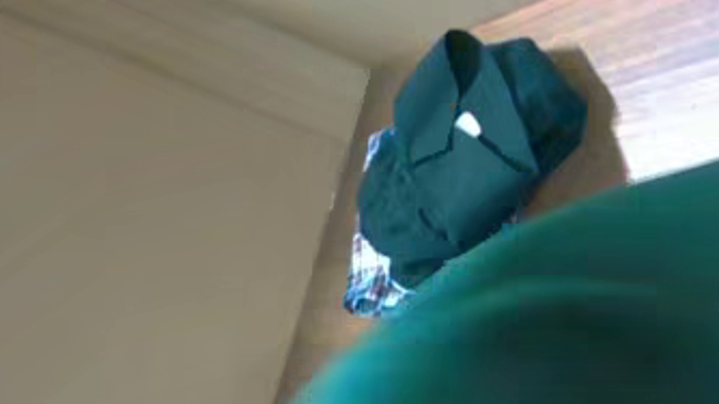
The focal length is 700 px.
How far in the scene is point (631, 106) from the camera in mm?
556

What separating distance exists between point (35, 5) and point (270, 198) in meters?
0.377

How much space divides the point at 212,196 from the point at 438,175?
1.284ft

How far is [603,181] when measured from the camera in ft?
1.821

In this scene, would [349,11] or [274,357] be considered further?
[274,357]

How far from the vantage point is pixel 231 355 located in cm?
90.4

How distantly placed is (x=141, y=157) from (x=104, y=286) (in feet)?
0.559

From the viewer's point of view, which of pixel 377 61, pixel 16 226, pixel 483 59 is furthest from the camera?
pixel 377 61

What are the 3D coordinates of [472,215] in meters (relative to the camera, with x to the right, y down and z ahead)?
(0.083, 0.012, 0.556)

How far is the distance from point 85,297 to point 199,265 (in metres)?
0.151

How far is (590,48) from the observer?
0.618 metres

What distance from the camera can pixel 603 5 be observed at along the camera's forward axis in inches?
24.41

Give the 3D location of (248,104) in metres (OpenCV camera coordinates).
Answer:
(-0.147, -0.128, 0.916)

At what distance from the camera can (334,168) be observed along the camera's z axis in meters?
0.965

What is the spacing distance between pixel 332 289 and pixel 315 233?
102mm

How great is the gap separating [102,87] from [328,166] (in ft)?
1.034

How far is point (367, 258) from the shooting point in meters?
0.709

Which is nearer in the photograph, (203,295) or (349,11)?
(349,11)

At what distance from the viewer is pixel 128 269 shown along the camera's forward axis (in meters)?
0.851

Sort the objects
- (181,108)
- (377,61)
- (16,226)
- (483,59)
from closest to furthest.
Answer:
(483,59) < (16,226) < (181,108) < (377,61)

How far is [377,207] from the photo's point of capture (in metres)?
0.665

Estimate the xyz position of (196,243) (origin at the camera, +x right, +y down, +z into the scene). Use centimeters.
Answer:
(-21.2, 5.4, 88.7)
